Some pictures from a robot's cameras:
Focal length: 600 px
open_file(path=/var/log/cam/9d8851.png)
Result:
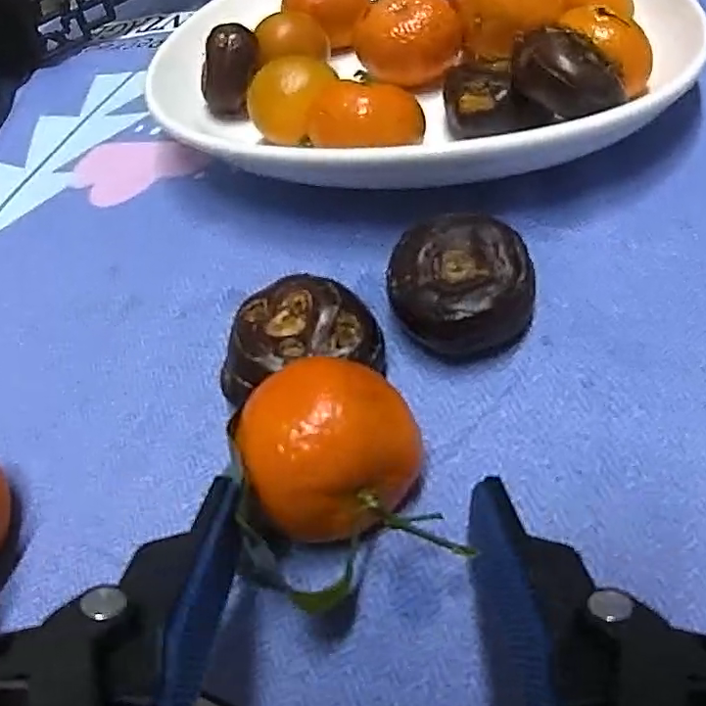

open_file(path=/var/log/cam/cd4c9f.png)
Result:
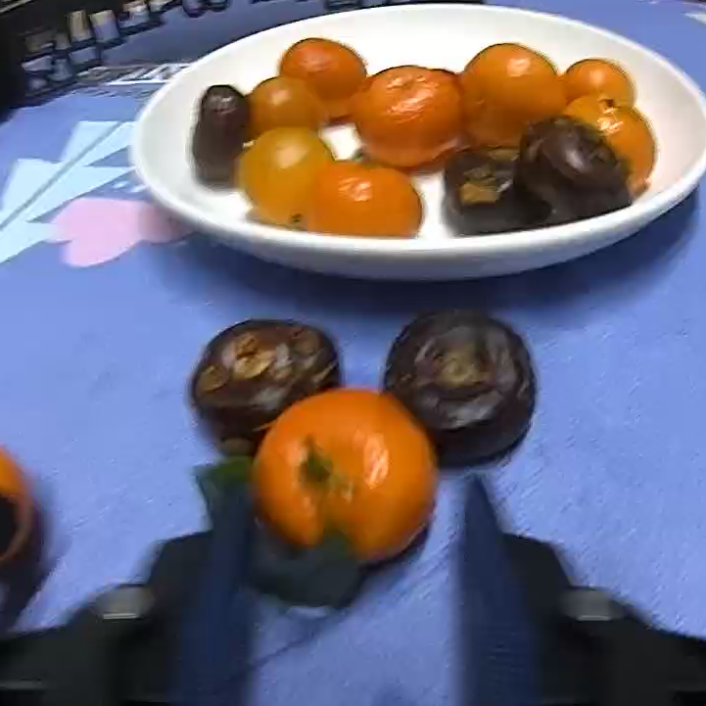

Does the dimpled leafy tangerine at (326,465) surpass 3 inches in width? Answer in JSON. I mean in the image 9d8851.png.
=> {"answer": false}
